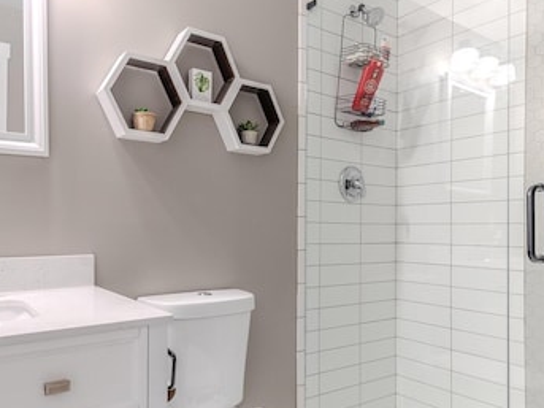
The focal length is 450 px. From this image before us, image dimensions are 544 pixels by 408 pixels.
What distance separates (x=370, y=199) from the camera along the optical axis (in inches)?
93.2

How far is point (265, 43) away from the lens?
1.92m

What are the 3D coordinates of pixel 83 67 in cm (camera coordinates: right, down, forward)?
(-61, -44, 138)

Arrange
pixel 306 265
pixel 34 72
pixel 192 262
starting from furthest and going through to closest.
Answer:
pixel 306 265, pixel 192 262, pixel 34 72

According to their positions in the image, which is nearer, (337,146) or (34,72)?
(34,72)

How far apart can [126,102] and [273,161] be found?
0.69 meters

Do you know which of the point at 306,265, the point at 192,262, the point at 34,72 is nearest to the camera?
the point at 34,72

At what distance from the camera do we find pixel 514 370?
2.07 m

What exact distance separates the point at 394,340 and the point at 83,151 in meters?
1.85

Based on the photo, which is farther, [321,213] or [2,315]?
[321,213]

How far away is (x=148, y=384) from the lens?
3.26 ft

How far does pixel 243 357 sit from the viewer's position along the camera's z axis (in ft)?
5.17

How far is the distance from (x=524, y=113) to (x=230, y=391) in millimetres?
1622

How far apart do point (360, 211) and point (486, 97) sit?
71 cm

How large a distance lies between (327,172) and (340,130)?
0.70ft

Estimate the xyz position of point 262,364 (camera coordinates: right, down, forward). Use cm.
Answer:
(-5, 65, 186)

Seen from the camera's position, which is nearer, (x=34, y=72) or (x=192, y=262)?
(x=34, y=72)

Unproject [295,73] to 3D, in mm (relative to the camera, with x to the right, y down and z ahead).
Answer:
(85, -560, 2030)

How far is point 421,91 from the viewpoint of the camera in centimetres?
240

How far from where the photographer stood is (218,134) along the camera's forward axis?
1737 millimetres

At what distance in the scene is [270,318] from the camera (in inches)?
74.9

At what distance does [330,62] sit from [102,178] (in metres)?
1.24

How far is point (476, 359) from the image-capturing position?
2235 mm
